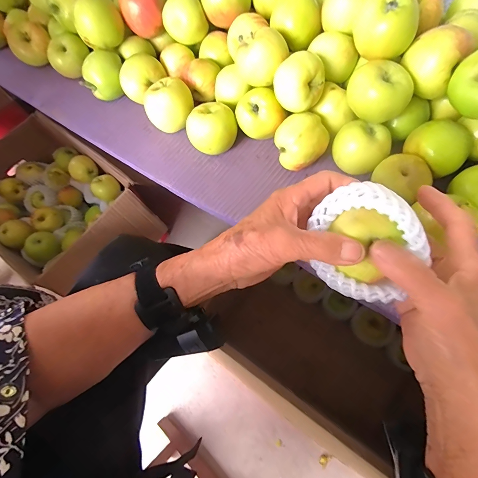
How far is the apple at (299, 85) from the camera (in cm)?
33.6
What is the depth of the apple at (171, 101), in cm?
41.2
